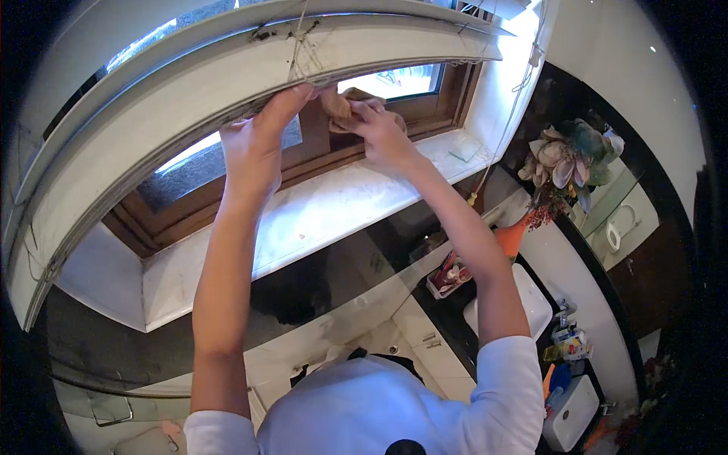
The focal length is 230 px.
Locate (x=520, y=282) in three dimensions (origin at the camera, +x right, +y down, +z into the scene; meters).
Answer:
(0.803, 0.289, 0.915)

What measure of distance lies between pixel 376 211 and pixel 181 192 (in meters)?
0.290

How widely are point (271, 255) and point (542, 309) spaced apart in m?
1.199

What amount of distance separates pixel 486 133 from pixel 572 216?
174.1 centimetres

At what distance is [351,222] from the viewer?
0.327m

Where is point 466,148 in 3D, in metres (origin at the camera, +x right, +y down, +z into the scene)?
(0.233, -0.160, 0.440)

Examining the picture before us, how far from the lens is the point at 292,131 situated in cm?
30.1

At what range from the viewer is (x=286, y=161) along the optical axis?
0.337 m

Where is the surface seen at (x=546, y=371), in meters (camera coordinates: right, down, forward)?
(1.054, 0.827, 0.764)

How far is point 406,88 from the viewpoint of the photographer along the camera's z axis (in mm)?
745

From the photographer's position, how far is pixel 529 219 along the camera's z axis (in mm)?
570

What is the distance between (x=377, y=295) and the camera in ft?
5.651

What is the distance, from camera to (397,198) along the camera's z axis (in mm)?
352

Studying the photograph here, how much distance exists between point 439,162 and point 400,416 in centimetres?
41.3

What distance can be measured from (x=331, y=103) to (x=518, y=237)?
39.28 inches

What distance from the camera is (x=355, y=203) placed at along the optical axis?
34.6cm

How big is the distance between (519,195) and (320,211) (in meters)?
1.071

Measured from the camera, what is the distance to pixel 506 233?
900 mm
